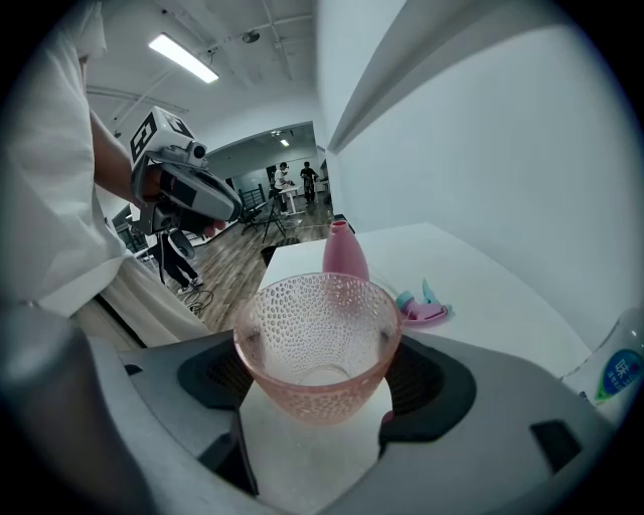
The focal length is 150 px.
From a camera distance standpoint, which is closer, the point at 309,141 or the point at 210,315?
the point at 210,315

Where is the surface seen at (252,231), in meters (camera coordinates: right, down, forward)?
(-1.829, -0.663, 3.925)

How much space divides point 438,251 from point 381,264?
0.561 feet

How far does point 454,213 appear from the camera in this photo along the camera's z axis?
0.443 meters

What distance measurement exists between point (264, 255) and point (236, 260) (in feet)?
3.054

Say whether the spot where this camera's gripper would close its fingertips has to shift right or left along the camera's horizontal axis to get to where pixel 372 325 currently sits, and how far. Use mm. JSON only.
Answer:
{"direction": "right", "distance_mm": 38}

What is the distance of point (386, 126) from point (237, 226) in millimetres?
5316

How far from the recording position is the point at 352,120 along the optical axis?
4.009 feet

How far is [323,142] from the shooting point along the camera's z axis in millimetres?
2859

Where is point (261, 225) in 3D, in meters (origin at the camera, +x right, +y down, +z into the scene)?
(-1.731, -0.903, 4.324)

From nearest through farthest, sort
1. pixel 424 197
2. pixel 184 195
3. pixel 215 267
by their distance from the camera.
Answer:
1. pixel 184 195
2. pixel 424 197
3. pixel 215 267

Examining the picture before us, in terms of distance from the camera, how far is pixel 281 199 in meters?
4.568

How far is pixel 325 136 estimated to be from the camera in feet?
9.097

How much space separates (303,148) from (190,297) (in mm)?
4965

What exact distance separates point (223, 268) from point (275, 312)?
9.079ft

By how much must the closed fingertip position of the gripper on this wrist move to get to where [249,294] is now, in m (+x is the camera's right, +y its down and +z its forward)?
(-0.807, 0.386, 1.543)

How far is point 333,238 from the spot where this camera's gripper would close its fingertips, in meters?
0.138

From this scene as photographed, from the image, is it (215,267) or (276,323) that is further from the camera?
(215,267)

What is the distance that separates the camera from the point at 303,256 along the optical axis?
46.8 cm

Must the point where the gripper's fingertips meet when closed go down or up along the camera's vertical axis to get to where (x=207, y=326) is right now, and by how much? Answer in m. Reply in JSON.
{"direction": "down", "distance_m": 0.665}

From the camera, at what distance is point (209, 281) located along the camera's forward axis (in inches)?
80.51

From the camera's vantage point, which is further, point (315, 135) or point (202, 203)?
point (315, 135)

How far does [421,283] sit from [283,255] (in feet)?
1.314

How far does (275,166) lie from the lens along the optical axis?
4.484 m

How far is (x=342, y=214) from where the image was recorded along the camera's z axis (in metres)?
3.569

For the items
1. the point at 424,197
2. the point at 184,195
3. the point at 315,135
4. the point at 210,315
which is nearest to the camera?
the point at 184,195

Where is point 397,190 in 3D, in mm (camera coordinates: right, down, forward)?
(487, -409, 848)
